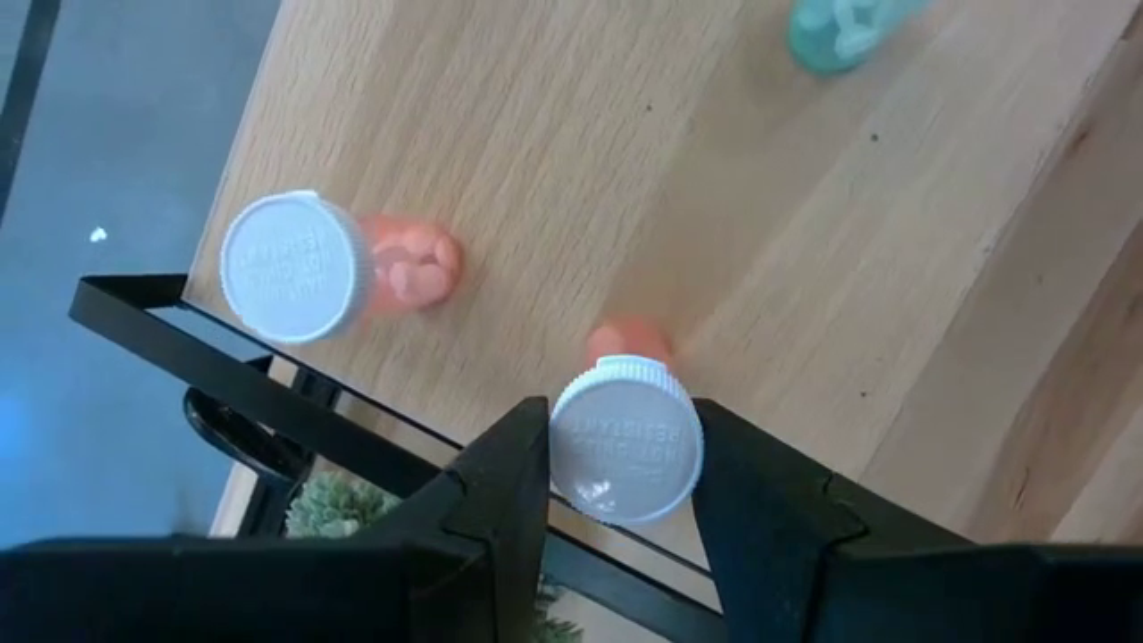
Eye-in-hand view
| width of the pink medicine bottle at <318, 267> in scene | 2.1 cm |
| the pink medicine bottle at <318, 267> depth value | 9.7 cm |
